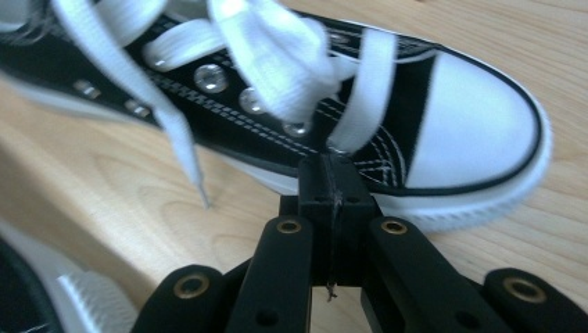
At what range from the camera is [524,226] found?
0.133m

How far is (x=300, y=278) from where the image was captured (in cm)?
5.7

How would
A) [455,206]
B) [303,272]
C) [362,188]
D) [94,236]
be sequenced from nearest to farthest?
[303,272]
[362,188]
[455,206]
[94,236]

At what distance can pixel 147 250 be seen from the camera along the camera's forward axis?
0.134 m

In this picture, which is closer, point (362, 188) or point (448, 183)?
point (362, 188)

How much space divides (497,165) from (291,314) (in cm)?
10.9

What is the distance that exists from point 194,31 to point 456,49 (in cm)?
14.0

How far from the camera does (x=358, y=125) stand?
11.8cm

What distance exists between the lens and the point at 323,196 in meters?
0.082

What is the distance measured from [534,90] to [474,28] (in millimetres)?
48

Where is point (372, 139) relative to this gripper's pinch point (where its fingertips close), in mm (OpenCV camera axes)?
(23, -17, 8)

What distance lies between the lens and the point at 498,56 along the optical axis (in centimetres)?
16.6

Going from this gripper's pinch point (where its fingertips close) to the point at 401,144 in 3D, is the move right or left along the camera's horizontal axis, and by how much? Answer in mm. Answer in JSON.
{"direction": "right", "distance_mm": 35}

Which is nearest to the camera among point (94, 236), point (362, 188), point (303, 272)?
point (303, 272)

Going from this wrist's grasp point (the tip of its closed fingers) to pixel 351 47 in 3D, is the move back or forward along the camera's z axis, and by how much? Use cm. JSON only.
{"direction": "forward", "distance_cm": 2.1}

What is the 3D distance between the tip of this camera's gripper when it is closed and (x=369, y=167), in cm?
2.4

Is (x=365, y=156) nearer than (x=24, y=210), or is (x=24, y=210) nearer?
(x=365, y=156)

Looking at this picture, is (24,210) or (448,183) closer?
(448,183)

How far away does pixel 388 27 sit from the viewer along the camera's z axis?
0.575 feet

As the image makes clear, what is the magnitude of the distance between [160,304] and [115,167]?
0.119 m

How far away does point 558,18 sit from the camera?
17.4 cm

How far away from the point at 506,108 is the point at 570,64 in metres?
0.075

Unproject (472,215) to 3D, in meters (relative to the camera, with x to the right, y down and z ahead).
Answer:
(0.070, 0.020, 0.118)

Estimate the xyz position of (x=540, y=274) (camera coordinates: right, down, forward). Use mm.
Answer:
(104, 46, 126)

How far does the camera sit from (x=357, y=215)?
0.078 meters

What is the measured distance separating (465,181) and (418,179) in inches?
0.70

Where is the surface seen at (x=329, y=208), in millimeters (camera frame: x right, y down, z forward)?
(9, 11, 78)
